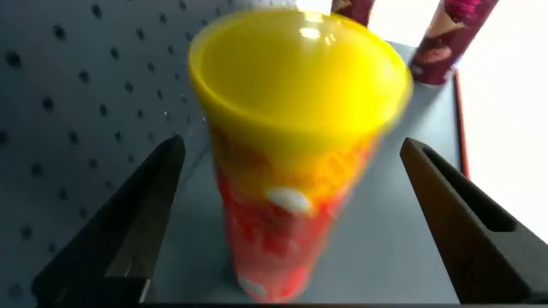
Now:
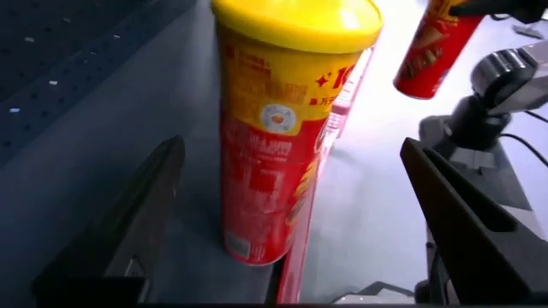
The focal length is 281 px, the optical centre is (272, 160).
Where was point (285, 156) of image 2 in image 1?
moved
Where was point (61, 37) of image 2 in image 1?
[187, 101]
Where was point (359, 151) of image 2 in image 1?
hidden
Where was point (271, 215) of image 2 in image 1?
moved
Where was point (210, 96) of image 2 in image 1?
hidden
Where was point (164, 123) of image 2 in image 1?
hidden
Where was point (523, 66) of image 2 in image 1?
out of view
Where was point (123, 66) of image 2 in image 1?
hidden
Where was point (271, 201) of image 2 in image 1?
moved
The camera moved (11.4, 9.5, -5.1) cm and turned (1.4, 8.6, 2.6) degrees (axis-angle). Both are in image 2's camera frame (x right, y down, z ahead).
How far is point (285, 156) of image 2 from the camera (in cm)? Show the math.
In image 1: it moved, so can't triangulate
Estimated depth ≈ 14.4 cm
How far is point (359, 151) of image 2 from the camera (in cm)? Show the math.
In image 1: hidden, so can't triangulate
Estimated depth ≈ 160.7 cm
